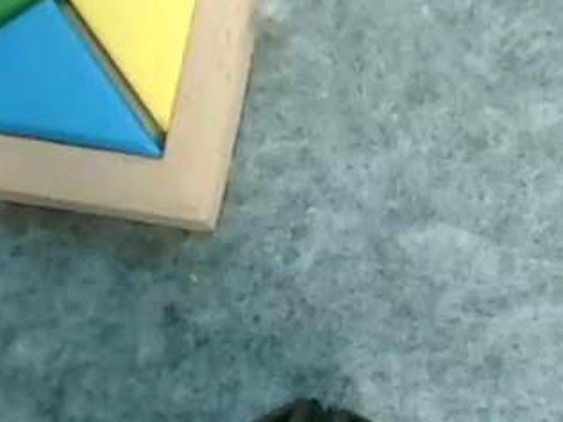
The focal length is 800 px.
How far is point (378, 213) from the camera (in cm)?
13.8
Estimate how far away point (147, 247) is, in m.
0.136
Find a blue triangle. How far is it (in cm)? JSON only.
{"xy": [29, 83], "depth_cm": 13.1}
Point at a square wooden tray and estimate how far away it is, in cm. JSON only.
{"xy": [177, 190], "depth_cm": 13.0}
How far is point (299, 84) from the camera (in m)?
0.141
